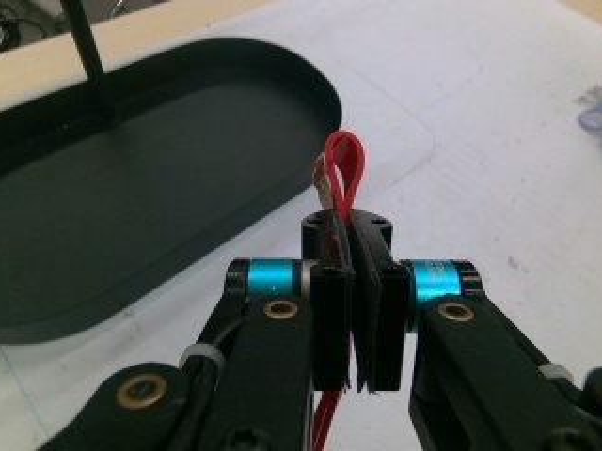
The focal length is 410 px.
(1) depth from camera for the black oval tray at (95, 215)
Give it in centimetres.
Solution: 27 cm
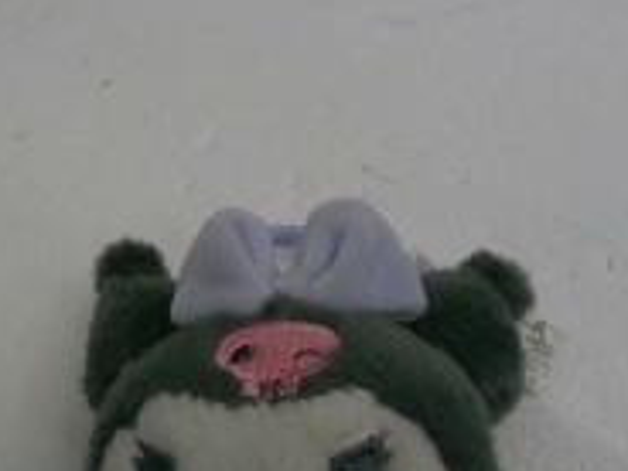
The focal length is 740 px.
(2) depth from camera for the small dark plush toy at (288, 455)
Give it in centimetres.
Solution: 9 cm
